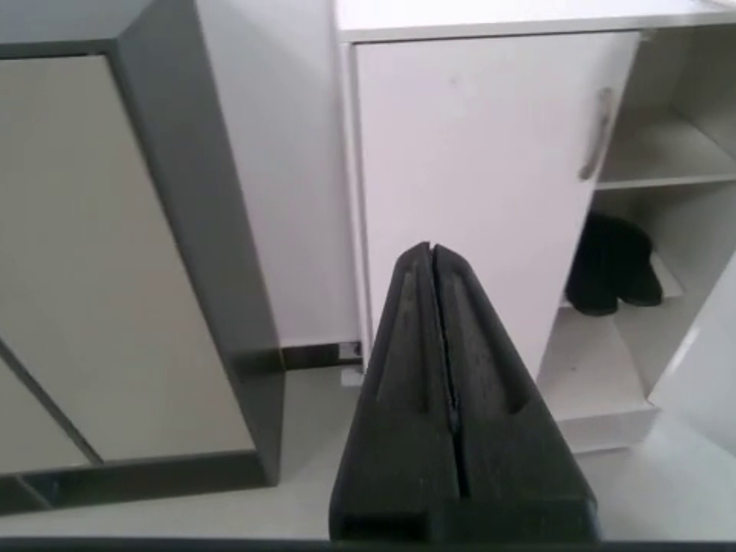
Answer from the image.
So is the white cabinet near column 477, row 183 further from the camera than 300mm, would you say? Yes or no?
Yes
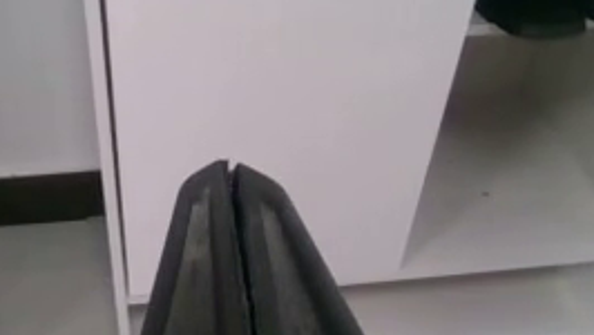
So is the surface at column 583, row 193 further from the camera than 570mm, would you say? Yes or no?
Yes
